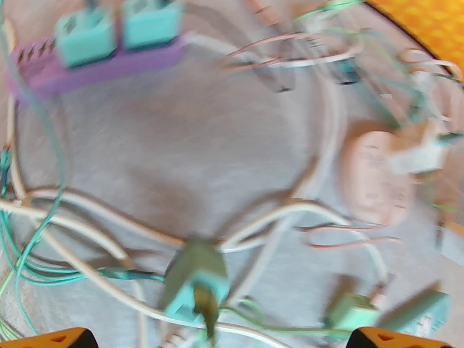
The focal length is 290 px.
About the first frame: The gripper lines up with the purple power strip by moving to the left.
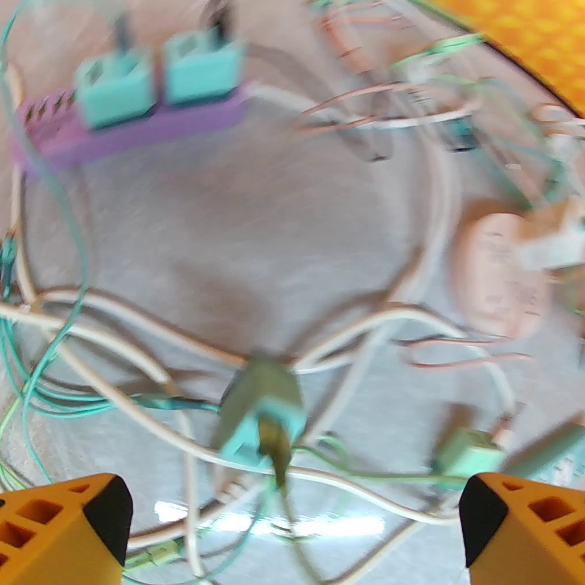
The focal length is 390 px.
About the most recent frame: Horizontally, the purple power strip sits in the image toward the left.
